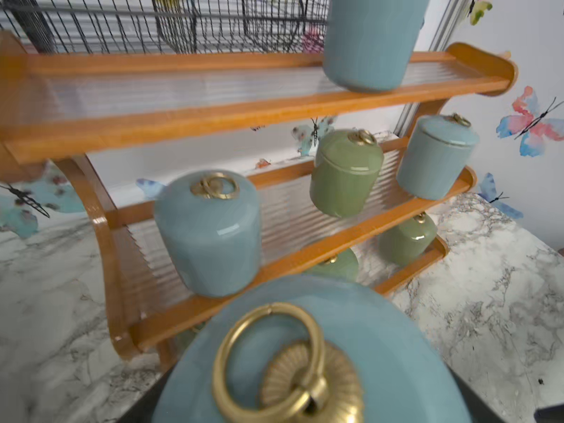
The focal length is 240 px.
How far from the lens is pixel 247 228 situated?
175mm

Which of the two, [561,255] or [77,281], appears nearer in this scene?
[77,281]

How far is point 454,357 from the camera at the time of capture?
33.8 cm

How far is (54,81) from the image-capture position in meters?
0.163

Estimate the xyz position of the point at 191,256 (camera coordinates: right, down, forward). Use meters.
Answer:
(-0.062, 0.029, 0.171)

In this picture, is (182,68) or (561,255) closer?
(182,68)

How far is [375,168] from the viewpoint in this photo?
244 mm

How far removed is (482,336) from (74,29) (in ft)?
2.247

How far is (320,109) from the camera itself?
0.177 m

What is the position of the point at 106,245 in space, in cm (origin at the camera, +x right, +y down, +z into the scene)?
(-14.4, 2.7, 21.3)

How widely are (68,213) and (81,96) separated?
0.371 m

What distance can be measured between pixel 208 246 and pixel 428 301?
15.87 inches

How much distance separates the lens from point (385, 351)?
58 millimetres

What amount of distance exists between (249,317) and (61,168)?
195mm

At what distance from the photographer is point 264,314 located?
67mm

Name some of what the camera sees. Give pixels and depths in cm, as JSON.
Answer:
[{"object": "blue canister", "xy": [311, 348], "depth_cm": 5.6}]

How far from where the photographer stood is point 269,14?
39.5cm

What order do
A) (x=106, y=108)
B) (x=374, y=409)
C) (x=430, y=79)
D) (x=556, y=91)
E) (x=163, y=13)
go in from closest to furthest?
(x=374, y=409)
(x=106, y=108)
(x=430, y=79)
(x=163, y=13)
(x=556, y=91)
